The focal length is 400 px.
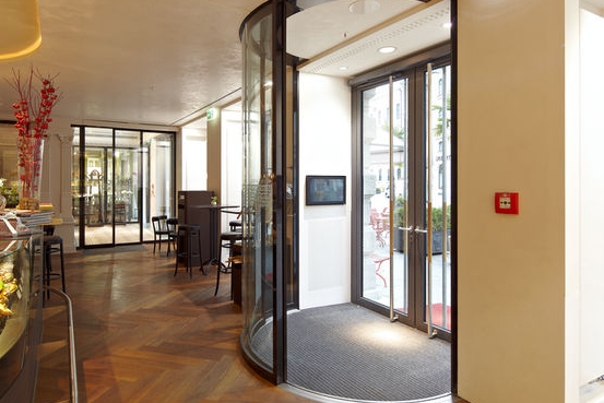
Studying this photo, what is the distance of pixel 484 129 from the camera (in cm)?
273

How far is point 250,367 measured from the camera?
11.1 ft

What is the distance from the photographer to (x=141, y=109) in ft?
26.5

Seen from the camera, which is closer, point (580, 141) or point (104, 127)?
point (580, 141)

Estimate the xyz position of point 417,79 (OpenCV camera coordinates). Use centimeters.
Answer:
(123, -131, 427)

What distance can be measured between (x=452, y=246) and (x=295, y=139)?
97.6 inches

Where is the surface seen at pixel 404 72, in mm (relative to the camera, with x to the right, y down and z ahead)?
(1121, -1424, 4386)

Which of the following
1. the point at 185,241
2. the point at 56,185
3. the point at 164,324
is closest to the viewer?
the point at 164,324

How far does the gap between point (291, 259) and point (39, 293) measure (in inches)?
93.9

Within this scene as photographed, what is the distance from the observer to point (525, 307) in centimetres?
256

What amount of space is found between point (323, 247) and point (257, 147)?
205 cm

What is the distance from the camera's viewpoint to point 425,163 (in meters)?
4.29

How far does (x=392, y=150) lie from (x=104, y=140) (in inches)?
318

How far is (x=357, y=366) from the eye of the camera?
350 cm

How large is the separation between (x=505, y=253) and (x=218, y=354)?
252cm

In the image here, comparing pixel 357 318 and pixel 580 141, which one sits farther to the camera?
pixel 357 318

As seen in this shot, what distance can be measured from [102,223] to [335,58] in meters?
8.08

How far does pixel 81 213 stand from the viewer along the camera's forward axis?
9478mm

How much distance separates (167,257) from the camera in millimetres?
8639

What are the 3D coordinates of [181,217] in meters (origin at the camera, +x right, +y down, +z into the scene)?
(-2.32, 0.31, 7.51)

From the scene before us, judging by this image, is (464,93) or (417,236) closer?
(464,93)

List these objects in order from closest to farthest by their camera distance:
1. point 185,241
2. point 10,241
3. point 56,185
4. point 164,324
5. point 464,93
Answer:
point 10,241, point 464,93, point 164,324, point 185,241, point 56,185

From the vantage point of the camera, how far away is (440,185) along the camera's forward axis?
4.15 meters
